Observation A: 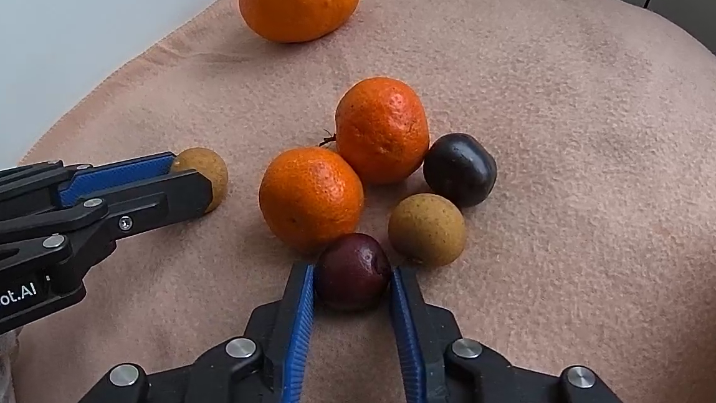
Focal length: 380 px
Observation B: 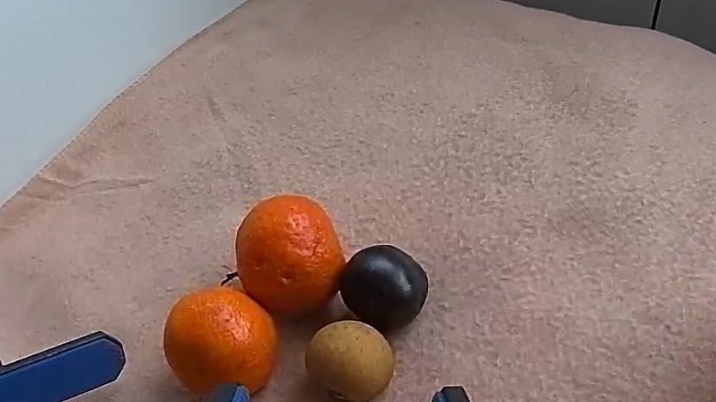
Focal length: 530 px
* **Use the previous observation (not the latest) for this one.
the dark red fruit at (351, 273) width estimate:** 0.024 metres
